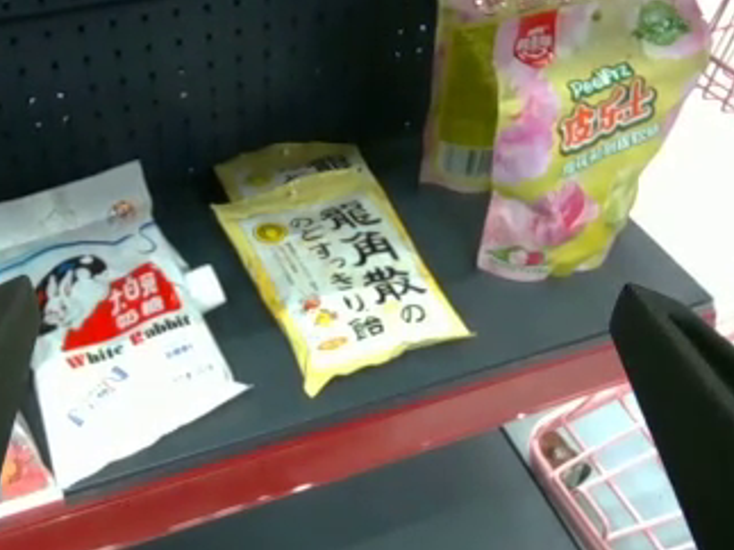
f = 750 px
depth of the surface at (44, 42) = 524 millimetres
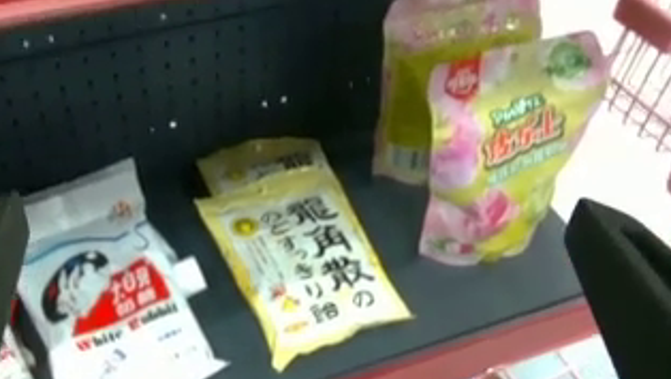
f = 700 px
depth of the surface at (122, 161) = 679 millimetres
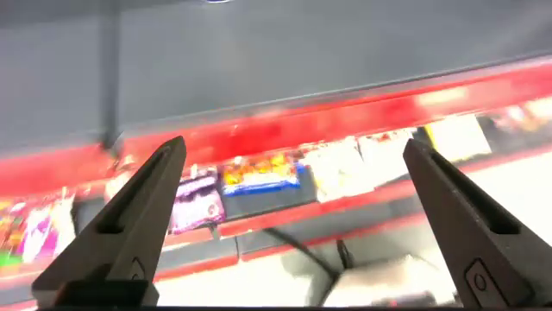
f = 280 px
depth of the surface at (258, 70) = 229 millimetres
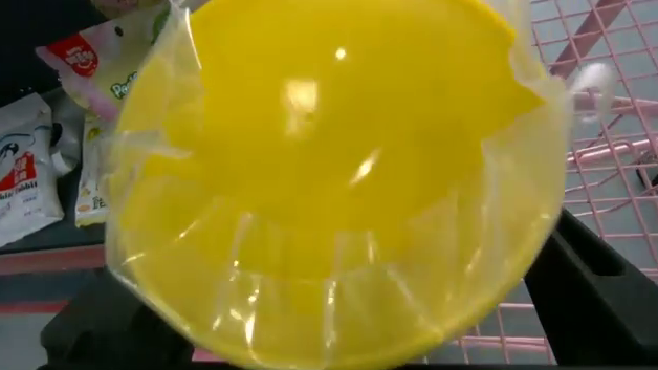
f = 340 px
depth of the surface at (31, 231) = 501 millimetres
